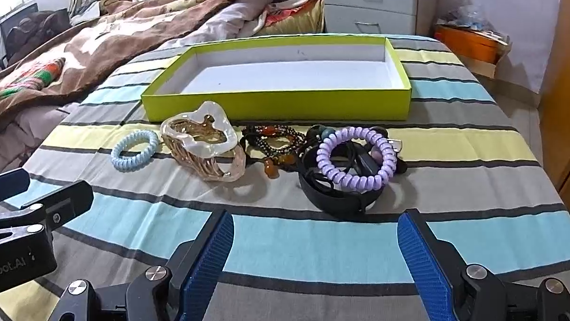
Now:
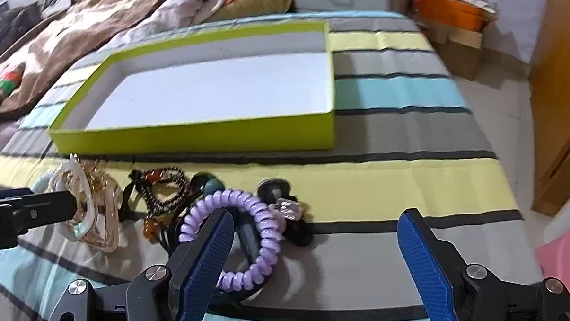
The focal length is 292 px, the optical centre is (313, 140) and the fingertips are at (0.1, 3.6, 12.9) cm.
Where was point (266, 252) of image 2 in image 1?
[387, 168]
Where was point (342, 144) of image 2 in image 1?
[411, 117]
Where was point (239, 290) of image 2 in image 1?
[371, 189]
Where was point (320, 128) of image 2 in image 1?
[398, 103]
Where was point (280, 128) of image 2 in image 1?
[367, 101]
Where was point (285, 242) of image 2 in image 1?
[396, 165]
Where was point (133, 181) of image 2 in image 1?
[247, 134]
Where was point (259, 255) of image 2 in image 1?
[381, 169]
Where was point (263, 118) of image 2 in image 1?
[356, 90]
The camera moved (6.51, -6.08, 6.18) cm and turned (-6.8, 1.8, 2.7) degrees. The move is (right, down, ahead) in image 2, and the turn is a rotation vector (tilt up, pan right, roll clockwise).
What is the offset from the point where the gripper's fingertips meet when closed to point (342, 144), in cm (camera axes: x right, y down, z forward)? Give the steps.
In image 1: (411, 117)
Lens distortion: small
Corrected for the turn = (411, 117) rotated by (6.8, -1.8, -2.7) degrees = (400, 78)
Disparity in y = 78 - 144 = -66 px
Pixels from centre = 78 - 140 = -62 px
Depth = (focal length * move down - pixels from centre * move ahead) / disparity = (292 * (-6.08) - (-62) * 6.18) / (-66) = (-1775.36 - (-383.16)) / (-66) = -1392.2 / (-66) = 21.1 cm
Right of the camera = (x - centre x) * depth / focal length = (342 - 313) * 21.1 / 292 = 2.1 cm
Down from the camera = (y - centre y) * depth / focal length = (144 - 140) * 21.1 / 292 = 0.3 cm
From the fingertips = (right, down, depth) - fingertips = (2.1, 0.3, 21.1) - (0.1, 3.6, 12.9) = (2.0, -3.3, 8.2) cm
Would the fingertips close on that exact spot? no
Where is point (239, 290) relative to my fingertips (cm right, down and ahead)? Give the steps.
In image 1: (371, 189)
Lens distortion: too large to triangulate
Estimated depth: about 11.7 cm
Right of the camera: about -3.4 cm
Down from the camera: about 6.8 cm
From the fingertips = (right, down, depth) - fingertips = (-3.4, 6.8, 11.7) - (0.1, 3.6, 12.9) = (-3.5, 3.2, -1.2) cm
Would the fingertips close on that exact spot? no
